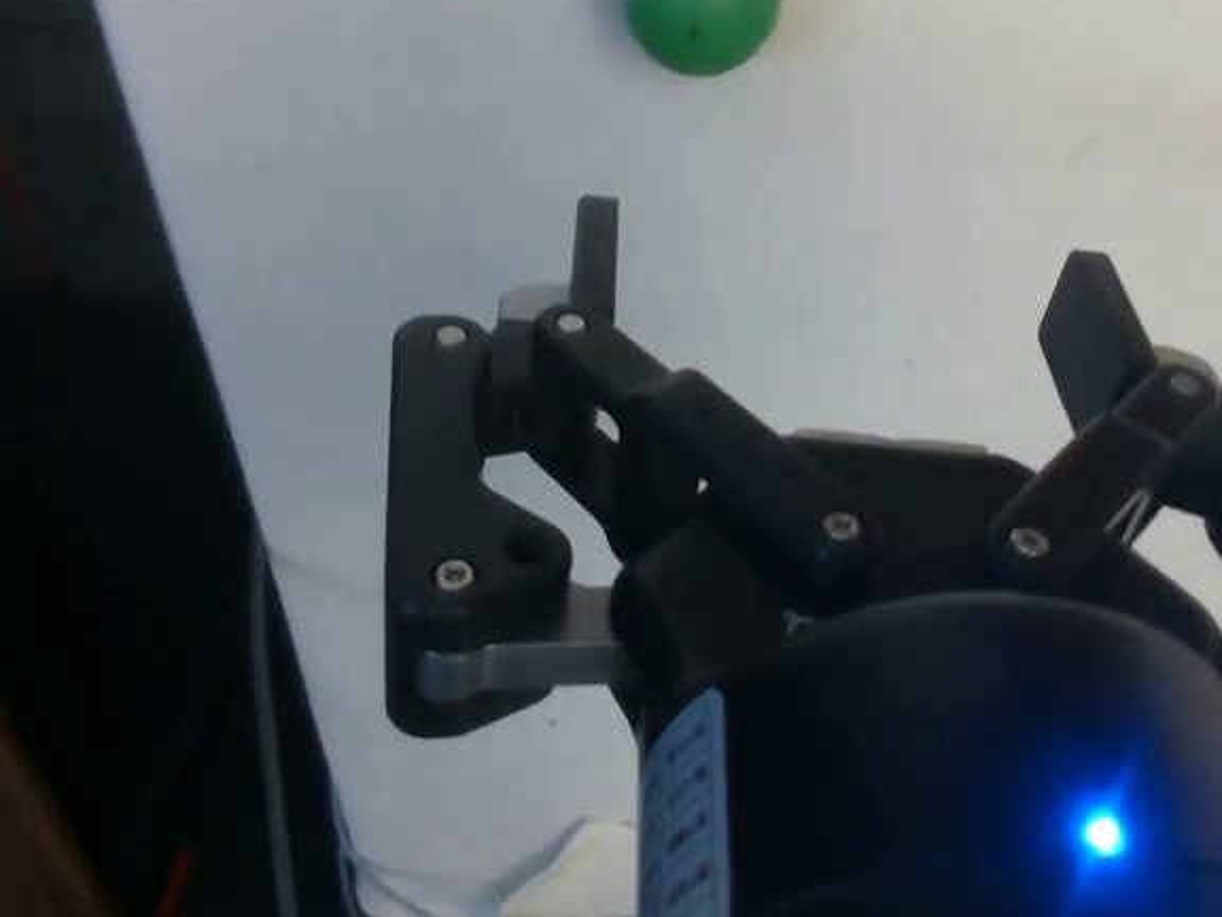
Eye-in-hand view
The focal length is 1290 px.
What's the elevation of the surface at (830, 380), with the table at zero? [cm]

0.0 centimeters

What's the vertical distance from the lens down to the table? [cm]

36.1 centimeters

